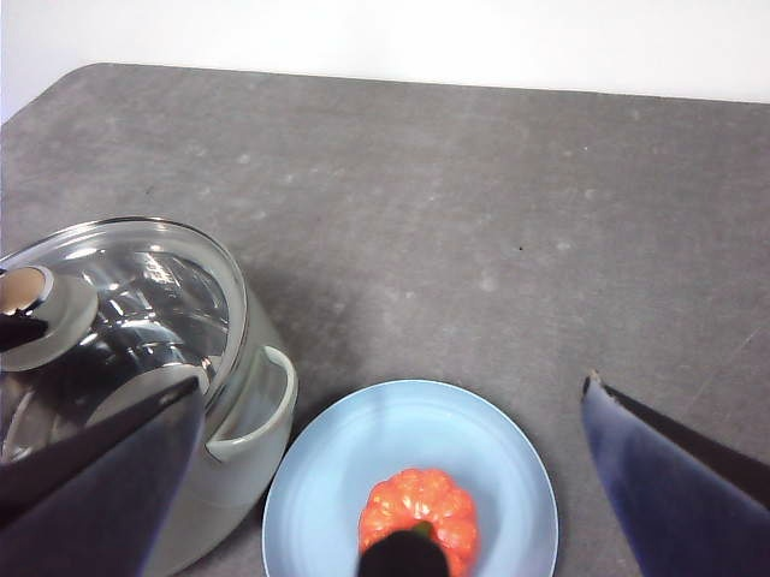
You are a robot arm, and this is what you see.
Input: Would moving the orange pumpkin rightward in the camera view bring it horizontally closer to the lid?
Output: No.
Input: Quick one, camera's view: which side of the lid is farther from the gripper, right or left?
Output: Left.
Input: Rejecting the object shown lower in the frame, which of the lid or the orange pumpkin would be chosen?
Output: The lid.
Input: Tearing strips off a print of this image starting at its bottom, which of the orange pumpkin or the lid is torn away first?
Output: The orange pumpkin.
